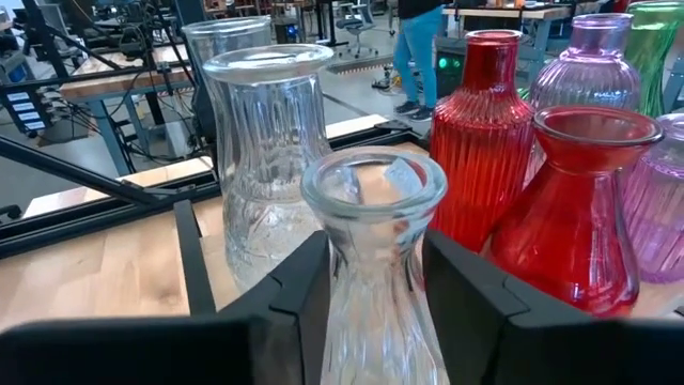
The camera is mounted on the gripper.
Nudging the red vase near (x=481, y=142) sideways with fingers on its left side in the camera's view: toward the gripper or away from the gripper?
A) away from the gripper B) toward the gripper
A)
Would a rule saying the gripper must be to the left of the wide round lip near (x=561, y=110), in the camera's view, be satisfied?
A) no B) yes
B)
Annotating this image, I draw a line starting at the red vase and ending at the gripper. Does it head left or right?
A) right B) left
B)
